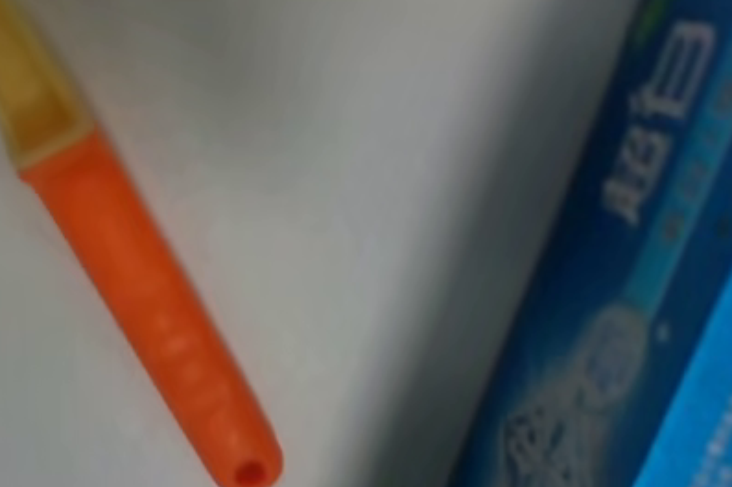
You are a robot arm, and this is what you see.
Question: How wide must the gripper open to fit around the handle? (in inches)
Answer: 0.6 in

